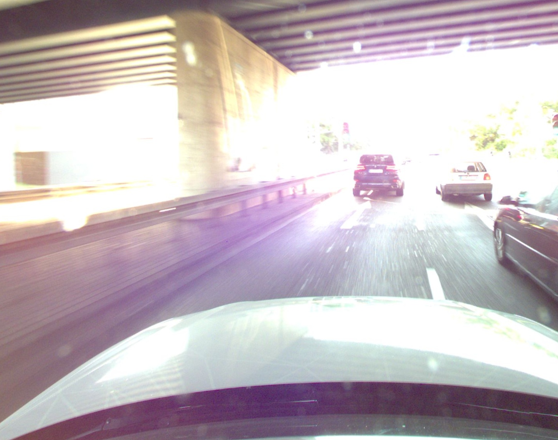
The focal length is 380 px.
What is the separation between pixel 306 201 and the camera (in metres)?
11.6

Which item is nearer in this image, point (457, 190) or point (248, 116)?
point (248, 116)

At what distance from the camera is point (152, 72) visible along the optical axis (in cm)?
1593

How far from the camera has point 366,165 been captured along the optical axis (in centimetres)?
1309

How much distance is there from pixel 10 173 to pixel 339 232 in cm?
2556

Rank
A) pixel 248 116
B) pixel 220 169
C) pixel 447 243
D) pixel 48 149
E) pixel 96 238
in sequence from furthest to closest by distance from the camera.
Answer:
pixel 48 149 > pixel 248 116 > pixel 220 169 > pixel 447 243 > pixel 96 238

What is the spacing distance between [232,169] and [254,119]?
2.11 metres

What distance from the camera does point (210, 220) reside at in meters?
8.81

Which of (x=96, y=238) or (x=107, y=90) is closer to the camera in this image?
(x=96, y=238)

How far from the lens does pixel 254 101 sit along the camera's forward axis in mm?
10770

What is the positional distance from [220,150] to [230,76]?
1968mm

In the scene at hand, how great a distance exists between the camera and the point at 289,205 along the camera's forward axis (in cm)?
1081

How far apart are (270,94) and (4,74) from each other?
11.6 meters

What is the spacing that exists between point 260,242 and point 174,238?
1457mm

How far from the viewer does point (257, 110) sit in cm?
1105

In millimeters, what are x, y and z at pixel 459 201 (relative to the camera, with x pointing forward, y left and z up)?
(11782, -5992, 552)

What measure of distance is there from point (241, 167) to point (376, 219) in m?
3.76

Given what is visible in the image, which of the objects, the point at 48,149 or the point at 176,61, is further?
the point at 48,149

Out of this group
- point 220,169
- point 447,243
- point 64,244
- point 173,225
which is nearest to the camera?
point 64,244

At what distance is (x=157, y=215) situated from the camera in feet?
18.5

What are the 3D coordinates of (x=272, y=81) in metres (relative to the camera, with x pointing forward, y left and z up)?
(12.16, 0.20, 4.56)

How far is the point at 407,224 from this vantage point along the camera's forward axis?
8.12 meters

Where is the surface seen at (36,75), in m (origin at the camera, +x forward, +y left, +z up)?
(16.55, 9.89, 5.98)
